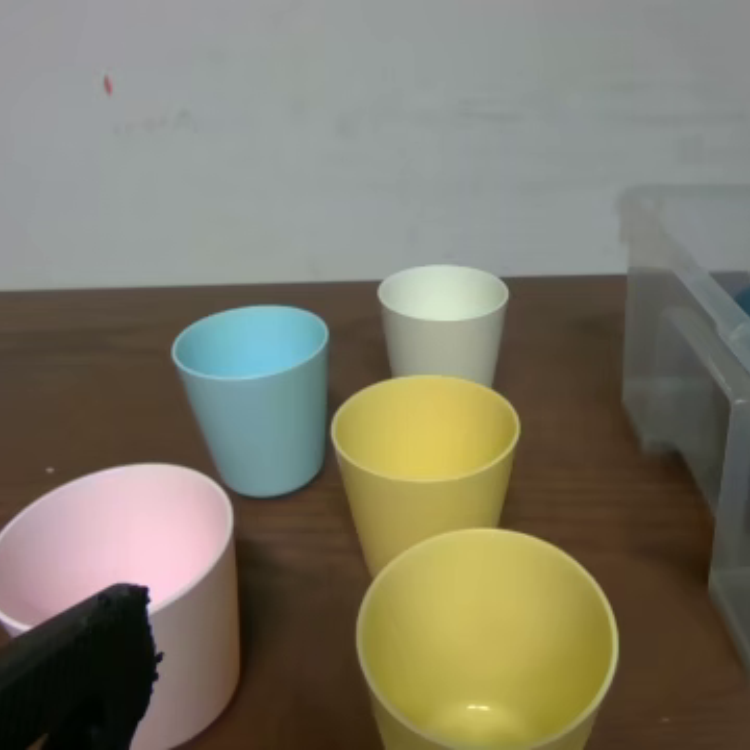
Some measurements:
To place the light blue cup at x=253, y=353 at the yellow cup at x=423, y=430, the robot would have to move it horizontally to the right in the image.
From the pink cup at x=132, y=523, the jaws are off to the right as seen in the photo.
